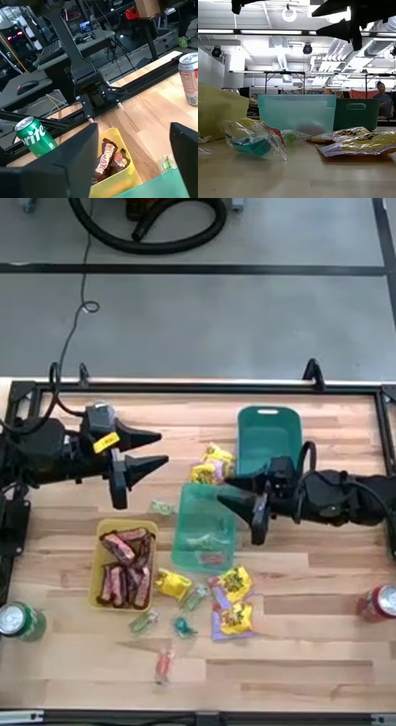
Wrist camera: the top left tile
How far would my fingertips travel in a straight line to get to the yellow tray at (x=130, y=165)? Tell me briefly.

approx 0.225 m

